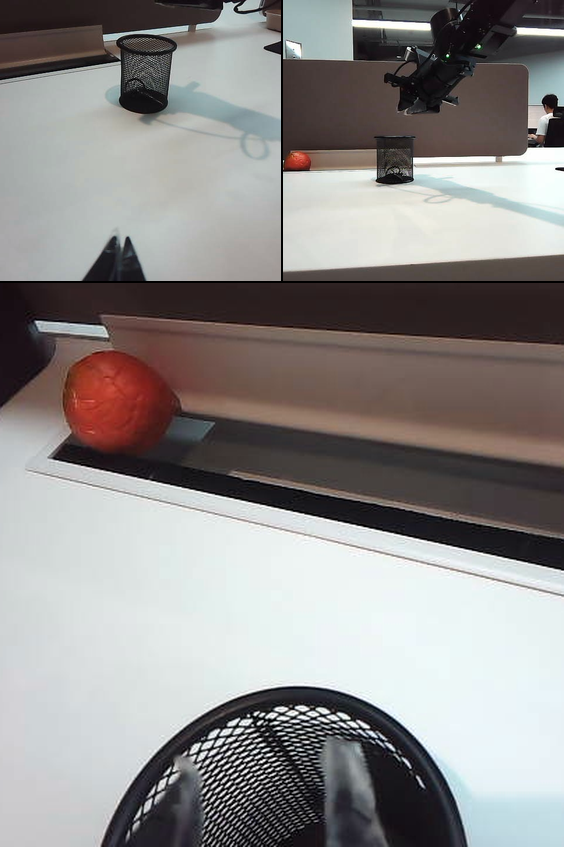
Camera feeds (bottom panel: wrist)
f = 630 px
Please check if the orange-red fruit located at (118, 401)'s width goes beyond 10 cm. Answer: no
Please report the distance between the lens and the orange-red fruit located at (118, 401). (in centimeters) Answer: 43
